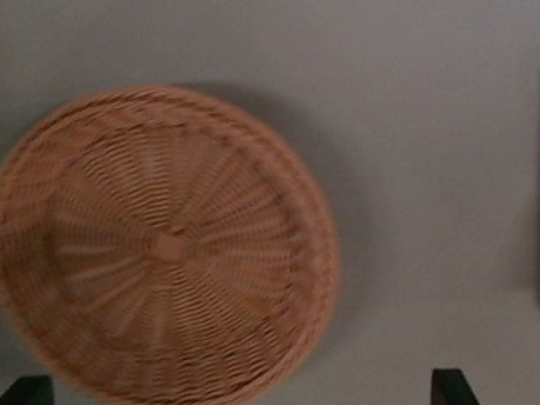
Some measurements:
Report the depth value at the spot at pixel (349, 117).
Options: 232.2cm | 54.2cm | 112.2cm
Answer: 54.2cm
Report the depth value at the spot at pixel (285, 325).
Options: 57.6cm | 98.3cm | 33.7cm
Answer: 57.6cm
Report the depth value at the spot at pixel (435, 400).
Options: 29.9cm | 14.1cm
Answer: 14.1cm
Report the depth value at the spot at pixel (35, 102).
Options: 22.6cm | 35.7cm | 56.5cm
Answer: 56.5cm
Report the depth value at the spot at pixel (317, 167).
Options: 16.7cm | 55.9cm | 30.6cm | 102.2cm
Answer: 55.9cm
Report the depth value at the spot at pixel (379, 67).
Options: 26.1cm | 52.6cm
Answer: 52.6cm
